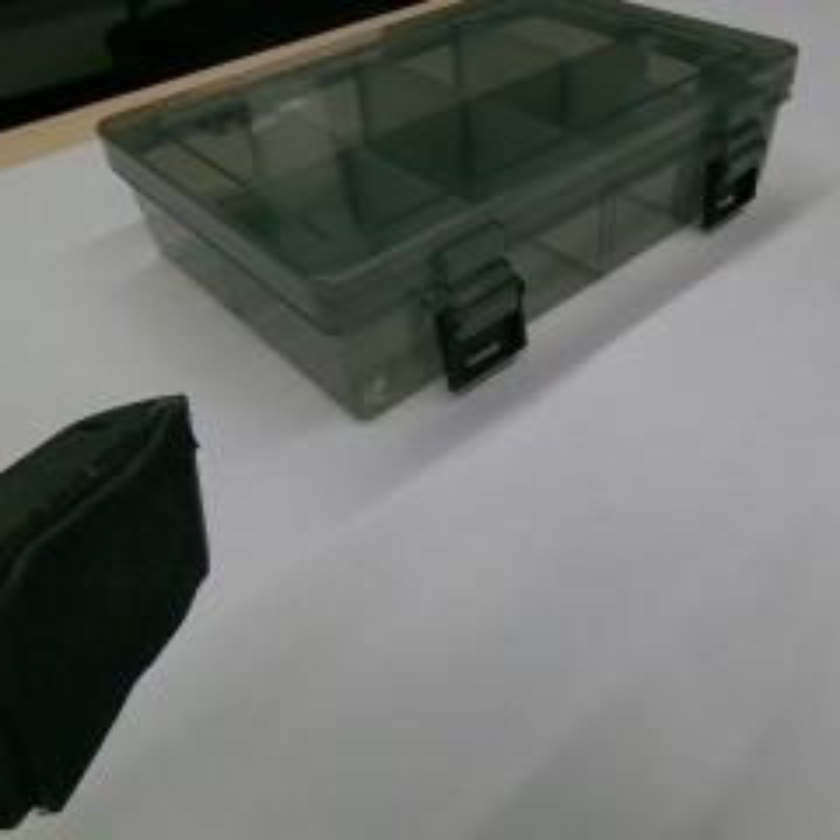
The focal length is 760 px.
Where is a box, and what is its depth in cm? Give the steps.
Location: (460, 159)
Endpoints: (194, 282), (792, 83)
Size in the image = √((792 − 194)² + (282 − 83)²) = 630 px
Actual size ≈ 21.4 cm
Depth = focal length × actual size ÷ size in the image = 760 × 21.4 ÷ 630 = 25.8 cm
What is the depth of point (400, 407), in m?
0.210
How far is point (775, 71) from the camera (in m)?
0.255
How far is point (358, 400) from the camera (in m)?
0.200
